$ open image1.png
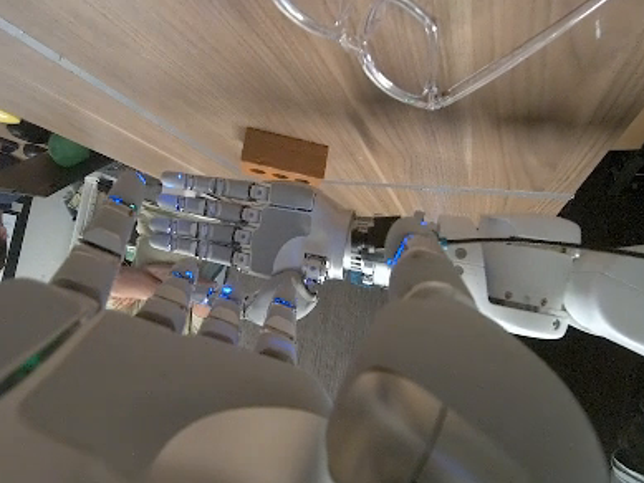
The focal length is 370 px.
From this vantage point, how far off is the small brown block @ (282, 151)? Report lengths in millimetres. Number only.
425
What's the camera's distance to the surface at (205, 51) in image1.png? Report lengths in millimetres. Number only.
287
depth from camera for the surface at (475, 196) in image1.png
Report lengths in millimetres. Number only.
535
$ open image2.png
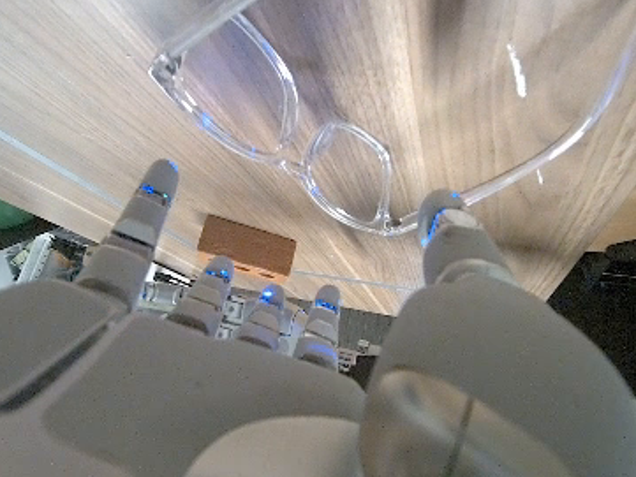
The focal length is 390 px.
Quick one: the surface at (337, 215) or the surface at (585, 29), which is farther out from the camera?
surface at (337, 215)
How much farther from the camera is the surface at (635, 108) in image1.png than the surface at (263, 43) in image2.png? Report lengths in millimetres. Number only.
113
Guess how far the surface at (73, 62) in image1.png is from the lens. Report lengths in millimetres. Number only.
331
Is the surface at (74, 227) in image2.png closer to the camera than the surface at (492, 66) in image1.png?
No
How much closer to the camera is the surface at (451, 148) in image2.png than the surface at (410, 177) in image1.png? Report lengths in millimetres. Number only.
291
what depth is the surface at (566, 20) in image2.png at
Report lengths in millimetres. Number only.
130
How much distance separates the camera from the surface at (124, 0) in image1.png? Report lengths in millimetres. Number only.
241
